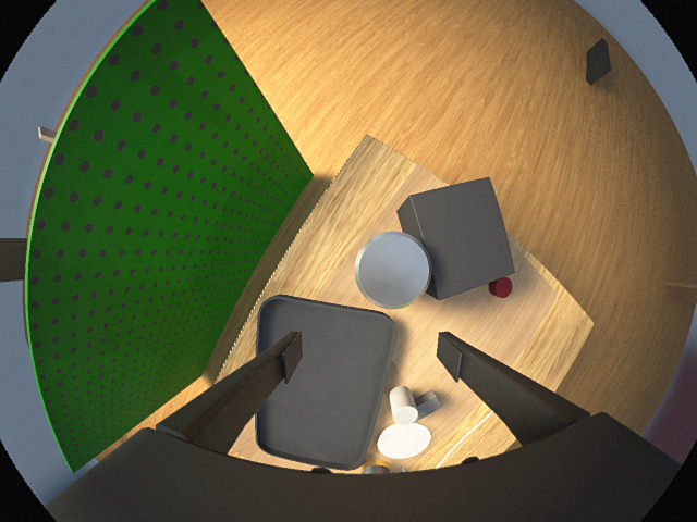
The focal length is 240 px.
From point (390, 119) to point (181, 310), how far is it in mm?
1066

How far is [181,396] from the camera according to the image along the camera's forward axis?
103.0 centimetres

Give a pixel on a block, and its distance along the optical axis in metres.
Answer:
[427, 404], 0.311 metres

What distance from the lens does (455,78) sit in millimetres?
897

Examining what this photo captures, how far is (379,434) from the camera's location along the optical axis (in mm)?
339

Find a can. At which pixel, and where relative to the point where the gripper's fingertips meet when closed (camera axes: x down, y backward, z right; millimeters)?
(392, 270), offset (-51, -57, 25)

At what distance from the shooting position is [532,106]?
874 millimetres

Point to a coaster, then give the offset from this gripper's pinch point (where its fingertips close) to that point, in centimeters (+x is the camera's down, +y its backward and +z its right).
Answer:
(403, 440), offset (25.1, -17.0, 7.9)

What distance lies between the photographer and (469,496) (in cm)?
2.5

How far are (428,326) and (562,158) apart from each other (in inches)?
53.12

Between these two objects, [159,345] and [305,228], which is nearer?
[305,228]

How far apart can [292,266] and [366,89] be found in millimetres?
1002

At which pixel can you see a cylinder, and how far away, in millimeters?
(403, 406), 279 millimeters

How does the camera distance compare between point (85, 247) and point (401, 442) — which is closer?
point (85, 247)

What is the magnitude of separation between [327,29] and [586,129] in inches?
66.85

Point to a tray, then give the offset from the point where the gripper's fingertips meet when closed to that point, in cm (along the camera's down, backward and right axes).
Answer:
[325, 381], offset (12.2, -17.4, -5.1)

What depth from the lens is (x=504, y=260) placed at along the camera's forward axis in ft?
0.747

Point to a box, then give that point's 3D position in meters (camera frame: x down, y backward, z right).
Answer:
(459, 235), at (-0.026, -0.230, 0.113)

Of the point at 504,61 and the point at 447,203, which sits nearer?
the point at 447,203

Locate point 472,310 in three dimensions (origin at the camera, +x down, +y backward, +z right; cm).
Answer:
(7.4, -32.5, 18.3)

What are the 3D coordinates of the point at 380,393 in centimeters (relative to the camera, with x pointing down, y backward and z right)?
(19.7, -32.3, 4.8)

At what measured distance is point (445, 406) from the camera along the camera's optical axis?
331 millimetres

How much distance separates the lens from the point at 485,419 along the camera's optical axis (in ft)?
1.065
